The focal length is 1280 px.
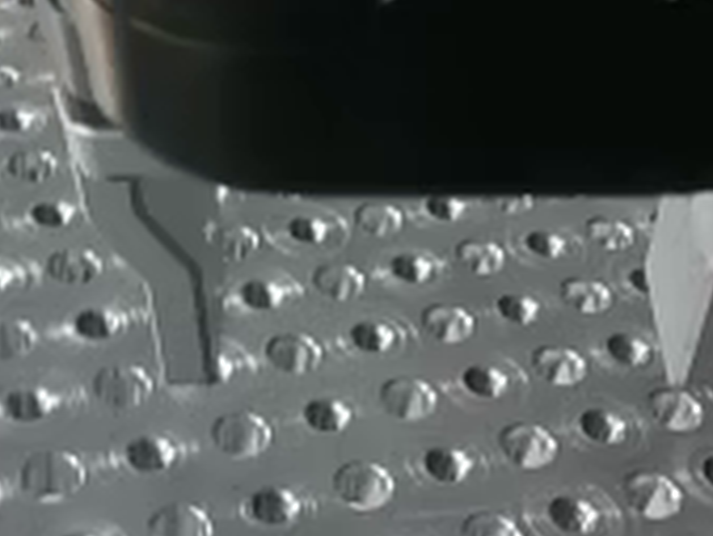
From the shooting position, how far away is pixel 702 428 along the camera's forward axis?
8.17 inches

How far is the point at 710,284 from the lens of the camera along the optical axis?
167 millimetres

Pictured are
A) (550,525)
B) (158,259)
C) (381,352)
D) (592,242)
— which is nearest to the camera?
(158,259)

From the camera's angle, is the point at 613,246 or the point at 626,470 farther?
the point at 613,246

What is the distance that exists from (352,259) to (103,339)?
1.88 inches

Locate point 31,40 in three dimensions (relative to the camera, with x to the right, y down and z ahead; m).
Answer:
(-0.066, -0.046, 0.261)

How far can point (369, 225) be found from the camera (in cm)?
23.5

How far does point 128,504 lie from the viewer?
17.9 cm

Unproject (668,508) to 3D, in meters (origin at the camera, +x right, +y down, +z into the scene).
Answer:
(0.047, 0.037, 0.195)

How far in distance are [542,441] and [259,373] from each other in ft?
0.150

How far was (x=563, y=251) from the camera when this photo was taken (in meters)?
0.237

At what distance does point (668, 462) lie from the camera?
20.1 cm

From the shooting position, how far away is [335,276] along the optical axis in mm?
223

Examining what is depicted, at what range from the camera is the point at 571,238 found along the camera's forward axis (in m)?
0.240

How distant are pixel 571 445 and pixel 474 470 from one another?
0.058 ft

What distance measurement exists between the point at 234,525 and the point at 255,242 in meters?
0.062

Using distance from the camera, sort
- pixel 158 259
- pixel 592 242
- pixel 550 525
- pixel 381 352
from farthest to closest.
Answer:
1. pixel 592 242
2. pixel 381 352
3. pixel 550 525
4. pixel 158 259

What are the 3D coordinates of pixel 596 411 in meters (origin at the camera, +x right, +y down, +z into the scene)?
(0.039, 0.023, 0.207)

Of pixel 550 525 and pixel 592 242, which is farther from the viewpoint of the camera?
pixel 592 242

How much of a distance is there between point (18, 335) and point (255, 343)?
0.037 metres

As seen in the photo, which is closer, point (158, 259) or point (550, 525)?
point (158, 259)

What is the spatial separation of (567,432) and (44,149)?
0.108 metres

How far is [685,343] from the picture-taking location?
0.594 feet
